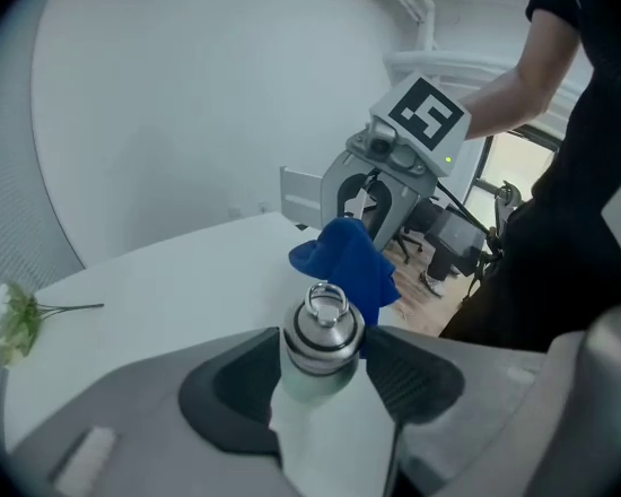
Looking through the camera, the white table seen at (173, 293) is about 24 cm away.
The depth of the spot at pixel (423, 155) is 12 cm.
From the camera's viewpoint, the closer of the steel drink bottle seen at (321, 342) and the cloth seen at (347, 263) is the steel drink bottle.
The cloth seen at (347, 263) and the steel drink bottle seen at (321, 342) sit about 8 cm from each other.
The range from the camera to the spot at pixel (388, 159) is 14 cm.
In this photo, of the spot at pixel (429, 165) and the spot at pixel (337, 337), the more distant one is the spot at pixel (429, 165).
